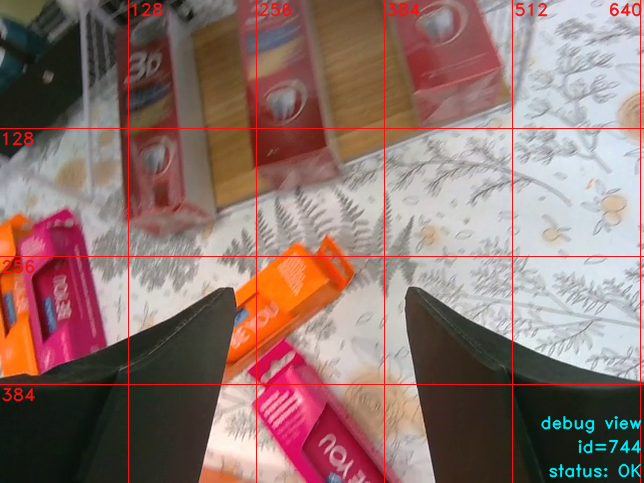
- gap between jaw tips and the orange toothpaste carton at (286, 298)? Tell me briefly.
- The distance from the fingertips to the orange toothpaste carton at (286, 298) is 11.7 cm.
